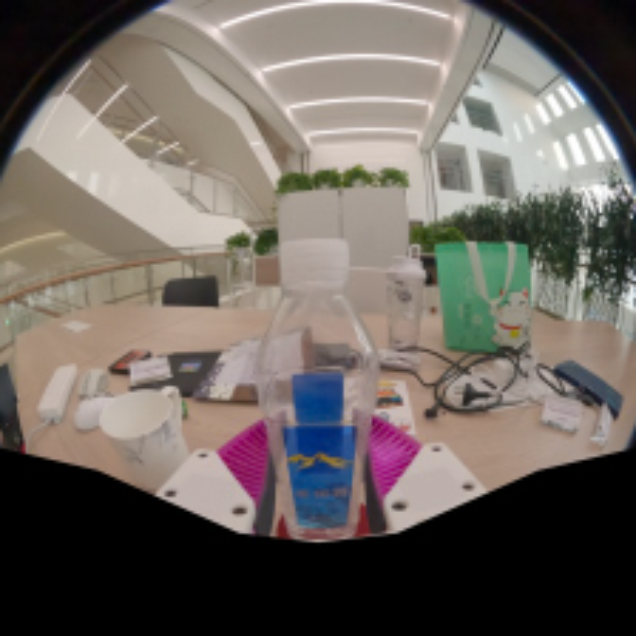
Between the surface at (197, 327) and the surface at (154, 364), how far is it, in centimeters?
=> 37.1 centimetres
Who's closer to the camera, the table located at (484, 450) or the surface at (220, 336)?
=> I'd say the table located at (484, 450).
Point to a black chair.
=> (191, 291)
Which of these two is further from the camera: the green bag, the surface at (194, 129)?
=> Farther: the surface at (194, 129)
